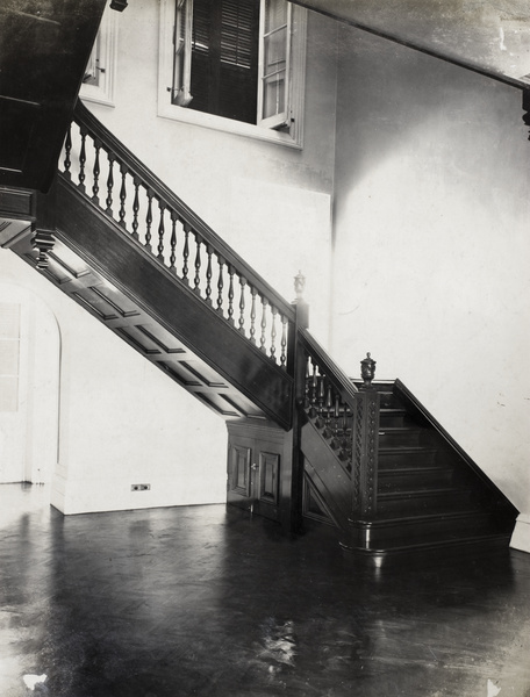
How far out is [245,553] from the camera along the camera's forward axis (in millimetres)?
5691

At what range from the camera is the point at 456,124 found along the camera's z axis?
699 centimetres

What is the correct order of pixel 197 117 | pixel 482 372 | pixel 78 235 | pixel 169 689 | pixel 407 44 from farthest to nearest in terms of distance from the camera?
pixel 197 117 → pixel 482 372 → pixel 78 235 → pixel 407 44 → pixel 169 689

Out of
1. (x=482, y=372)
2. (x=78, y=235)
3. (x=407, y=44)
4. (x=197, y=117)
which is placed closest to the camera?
(x=407, y=44)

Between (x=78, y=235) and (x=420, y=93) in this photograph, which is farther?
(x=420, y=93)

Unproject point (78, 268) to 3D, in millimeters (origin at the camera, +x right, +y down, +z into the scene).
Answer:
(-1534, -655, 5914)

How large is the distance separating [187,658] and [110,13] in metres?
6.14

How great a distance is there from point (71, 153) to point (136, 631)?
188 inches

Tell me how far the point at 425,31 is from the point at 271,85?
505cm

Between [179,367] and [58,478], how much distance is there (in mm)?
1673

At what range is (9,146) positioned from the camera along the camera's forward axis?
4.68 metres

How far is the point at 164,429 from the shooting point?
7590 mm

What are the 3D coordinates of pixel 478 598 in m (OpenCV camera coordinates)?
(1.39, 1.63, 4.69)

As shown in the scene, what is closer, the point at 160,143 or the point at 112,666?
the point at 112,666

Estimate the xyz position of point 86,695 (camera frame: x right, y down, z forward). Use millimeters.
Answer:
(-779, 1516, 3143)

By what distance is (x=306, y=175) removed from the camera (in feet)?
28.1

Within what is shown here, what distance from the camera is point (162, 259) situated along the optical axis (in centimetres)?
589

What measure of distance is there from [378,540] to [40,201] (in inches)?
145

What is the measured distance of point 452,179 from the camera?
7004mm

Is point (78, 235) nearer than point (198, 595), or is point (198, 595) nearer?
point (198, 595)

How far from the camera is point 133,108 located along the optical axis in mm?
7469

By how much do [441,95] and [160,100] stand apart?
113 inches

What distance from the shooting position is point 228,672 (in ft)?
11.2
